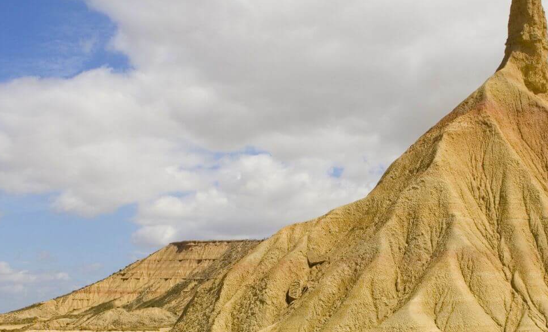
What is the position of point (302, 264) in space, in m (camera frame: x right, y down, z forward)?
(1.74, 5.97, 40.88)

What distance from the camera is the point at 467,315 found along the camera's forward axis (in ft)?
107

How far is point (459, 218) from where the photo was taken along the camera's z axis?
3898 centimetres

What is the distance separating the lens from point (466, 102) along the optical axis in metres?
50.0

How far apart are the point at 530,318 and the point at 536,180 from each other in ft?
41.5

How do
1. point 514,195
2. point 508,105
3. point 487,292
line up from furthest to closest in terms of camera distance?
point 508,105 → point 514,195 → point 487,292

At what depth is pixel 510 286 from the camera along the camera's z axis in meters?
35.9

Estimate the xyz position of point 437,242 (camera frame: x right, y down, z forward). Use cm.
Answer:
(933, 436, 3802)

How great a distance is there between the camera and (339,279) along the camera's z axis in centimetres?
3754

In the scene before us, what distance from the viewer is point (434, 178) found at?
41.8 m

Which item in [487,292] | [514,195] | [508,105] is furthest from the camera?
[508,105]

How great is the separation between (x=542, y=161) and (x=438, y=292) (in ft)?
53.2

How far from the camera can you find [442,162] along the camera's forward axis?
141ft

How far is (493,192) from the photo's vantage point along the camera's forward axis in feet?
138

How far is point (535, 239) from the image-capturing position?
39.1m

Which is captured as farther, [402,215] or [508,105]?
[508,105]

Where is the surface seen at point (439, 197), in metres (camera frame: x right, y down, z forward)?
(9.99, 1.90, 40.53)

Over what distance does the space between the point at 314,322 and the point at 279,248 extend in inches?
339

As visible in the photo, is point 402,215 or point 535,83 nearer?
point 402,215

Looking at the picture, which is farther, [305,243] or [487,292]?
[305,243]

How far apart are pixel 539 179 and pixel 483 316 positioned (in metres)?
14.7

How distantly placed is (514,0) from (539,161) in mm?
15267

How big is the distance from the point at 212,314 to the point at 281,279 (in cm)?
451
